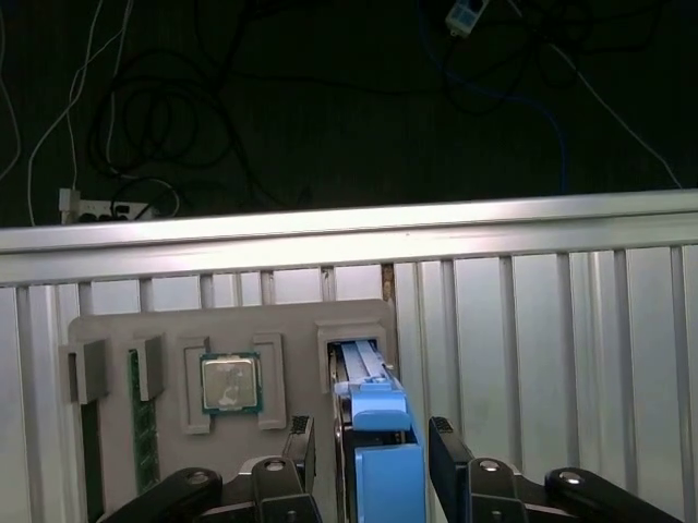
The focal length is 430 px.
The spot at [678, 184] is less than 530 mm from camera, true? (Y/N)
N
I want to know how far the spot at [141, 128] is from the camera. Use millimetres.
1101
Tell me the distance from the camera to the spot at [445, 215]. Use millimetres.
286
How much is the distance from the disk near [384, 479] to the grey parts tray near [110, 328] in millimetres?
218
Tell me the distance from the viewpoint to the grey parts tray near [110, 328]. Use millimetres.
271
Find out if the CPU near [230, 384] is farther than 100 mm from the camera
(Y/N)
Y
